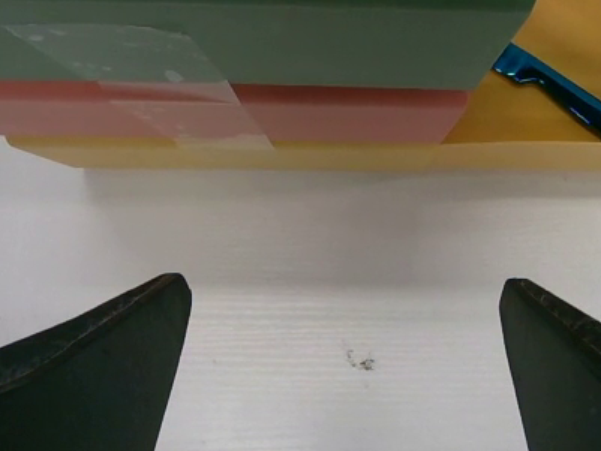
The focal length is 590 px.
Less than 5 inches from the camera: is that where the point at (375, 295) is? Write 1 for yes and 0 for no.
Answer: 0
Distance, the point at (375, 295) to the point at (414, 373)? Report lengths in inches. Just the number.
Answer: 1.9
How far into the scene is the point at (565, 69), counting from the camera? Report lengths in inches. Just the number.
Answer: 12.9
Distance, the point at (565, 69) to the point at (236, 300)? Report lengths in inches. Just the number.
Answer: 9.1
